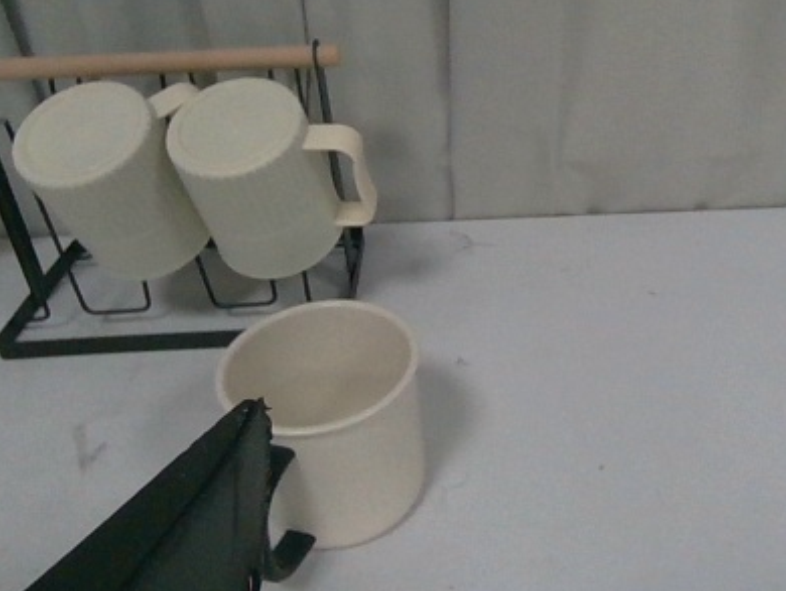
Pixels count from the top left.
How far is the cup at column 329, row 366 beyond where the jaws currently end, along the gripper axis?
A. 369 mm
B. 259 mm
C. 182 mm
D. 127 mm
B
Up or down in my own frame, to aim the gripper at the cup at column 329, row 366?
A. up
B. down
B
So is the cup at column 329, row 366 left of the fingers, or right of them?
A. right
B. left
B
